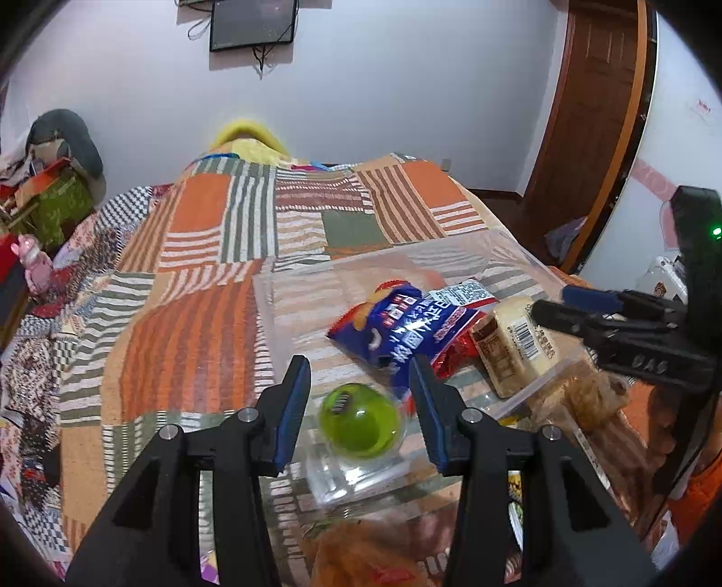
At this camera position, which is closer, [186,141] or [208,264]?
[208,264]

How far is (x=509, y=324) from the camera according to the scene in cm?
19.5

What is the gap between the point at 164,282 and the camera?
0.37 meters

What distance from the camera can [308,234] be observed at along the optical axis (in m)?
0.46

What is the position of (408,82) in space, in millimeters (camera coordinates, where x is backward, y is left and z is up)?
(-1217, -262, 1177)

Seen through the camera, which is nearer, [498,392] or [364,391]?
[364,391]

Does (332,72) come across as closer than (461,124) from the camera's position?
Yes

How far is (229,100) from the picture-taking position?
1014 millimetres

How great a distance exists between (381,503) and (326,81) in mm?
1564

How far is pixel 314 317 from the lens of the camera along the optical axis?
0.27 m

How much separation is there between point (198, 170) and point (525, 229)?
78.88 inches

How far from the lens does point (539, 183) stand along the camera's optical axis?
178.1 centimetres

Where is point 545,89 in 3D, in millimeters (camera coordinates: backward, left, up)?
(-1355, -1429, 1580)

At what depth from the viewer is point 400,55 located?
1.08m

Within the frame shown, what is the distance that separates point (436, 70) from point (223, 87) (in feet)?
3.83

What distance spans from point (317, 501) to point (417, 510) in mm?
67

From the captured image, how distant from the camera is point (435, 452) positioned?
7.1cm
